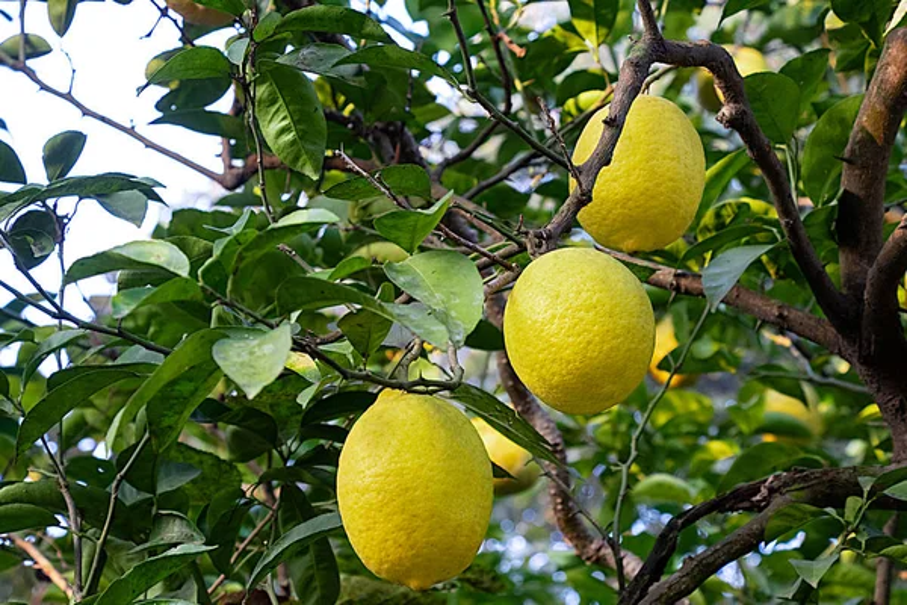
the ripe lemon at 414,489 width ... 7 cm.
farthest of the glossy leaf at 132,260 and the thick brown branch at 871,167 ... The thick brown branch.
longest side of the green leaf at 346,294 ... 8 cm.
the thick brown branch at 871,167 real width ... 3 cm.
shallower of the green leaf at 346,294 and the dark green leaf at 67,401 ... The green leaf.
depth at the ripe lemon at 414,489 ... 73 cm.
